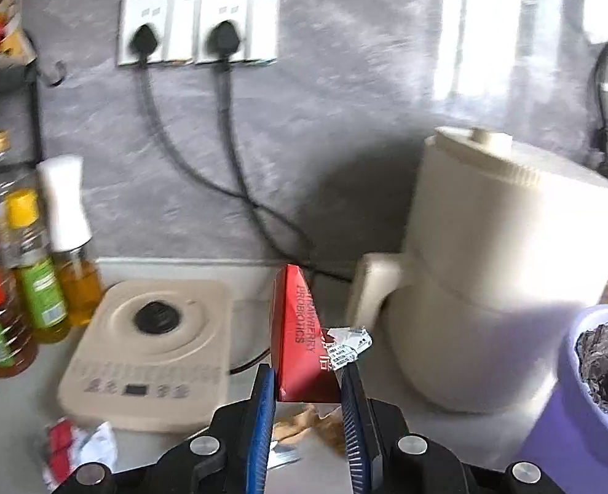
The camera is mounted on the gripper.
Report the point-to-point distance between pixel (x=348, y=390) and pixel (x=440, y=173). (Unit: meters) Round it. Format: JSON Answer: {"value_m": 0.27}
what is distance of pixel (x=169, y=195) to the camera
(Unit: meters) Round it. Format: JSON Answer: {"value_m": 0.44}
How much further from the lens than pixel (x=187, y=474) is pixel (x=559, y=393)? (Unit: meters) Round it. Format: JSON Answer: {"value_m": 0.14}
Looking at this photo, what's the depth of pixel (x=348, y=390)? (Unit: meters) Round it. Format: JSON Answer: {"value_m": 0.10}
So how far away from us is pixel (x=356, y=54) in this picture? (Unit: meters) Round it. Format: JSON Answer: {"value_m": 0.39}
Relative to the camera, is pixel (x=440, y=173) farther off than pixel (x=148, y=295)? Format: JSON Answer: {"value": false}
